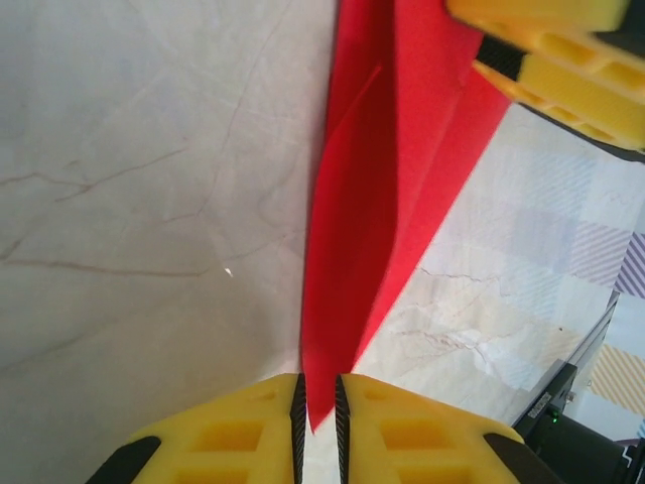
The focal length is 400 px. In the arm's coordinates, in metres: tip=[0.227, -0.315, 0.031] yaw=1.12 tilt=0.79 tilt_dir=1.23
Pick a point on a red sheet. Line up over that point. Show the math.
Red sheet: at (413, 116)
Where the gripper would land: (283, 367)
Error right in the picture: about 0.032 m
Error up in the picture: about 0.060 m
Picture right, in the arm's axes = (cos(yaw), sin(yaw)) = (cos(1.12), sin(1.12)) = (0.436, 0.900)
Picture up, in the arm's axes = (-sin(yaw), cos(yaw)) = (-0.900, 0.436)
Move = error right * picture right + error up * picture up = 0.032 * (0.436, 0.900) + 0.060 * (-0.900, 0.436) = (-0.040, 0.055) m
Target = tip + move = (0.227, -0.315) + (-0.040, 0.055) = (0.187, -0.260) m
Length of the move = sqrt((-0.040)^2 + 0.055^2) = 0.068 m
Lined up before moving (within 0.02 m)? 0.068 >= 0.02, so no
